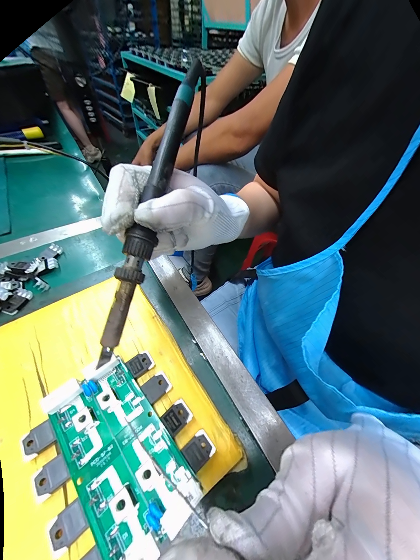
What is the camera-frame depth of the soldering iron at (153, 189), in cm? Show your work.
Edges: (203, 71), (97, 368)
Actual size across the line of sight ~ 22.2 cm
Apparent size = sqrt((203 - 97)**2 + (368 - 71)**2) = 315 px
Focal length ~ 200 px
Distance = focal length * actual size / apparent size = 200 * 22.2 / 315 = 14.1 cm
